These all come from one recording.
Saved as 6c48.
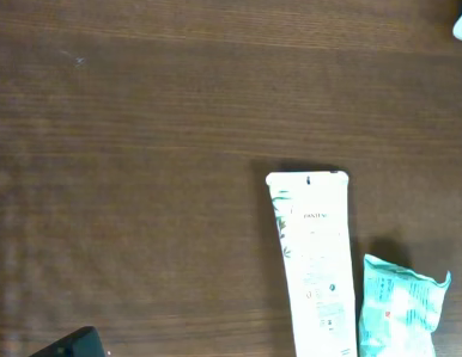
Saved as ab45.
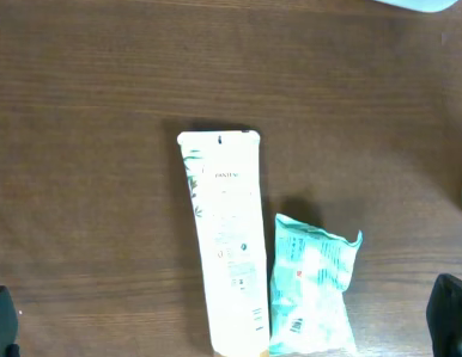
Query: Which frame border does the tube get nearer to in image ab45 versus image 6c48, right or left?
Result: Left
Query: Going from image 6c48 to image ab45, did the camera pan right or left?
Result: Right
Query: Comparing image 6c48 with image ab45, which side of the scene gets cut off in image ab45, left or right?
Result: Left
